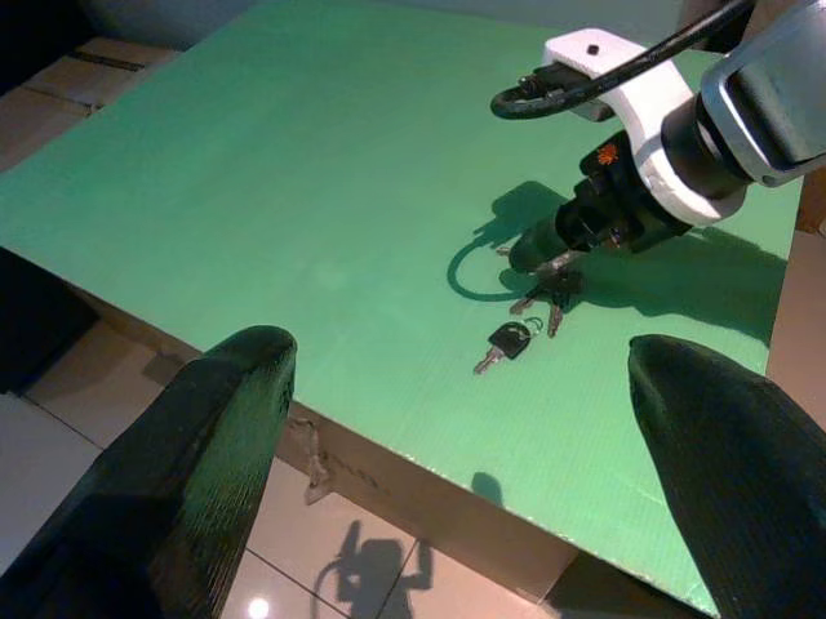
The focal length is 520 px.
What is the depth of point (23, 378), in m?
0.897
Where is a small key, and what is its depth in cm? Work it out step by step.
Pixel: (509, 341)
Edges: (489, 337), (511, 359)
Span in pixels = √((511 - 489)² + (359 - 337)²) = 31 px
Real span ≈ 1.8 cm
Distance = focal length × real span / span in pixels = 520 × 1.8 / 31 = 30.2 cm
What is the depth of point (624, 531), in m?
0.243
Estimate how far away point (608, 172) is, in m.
0.240
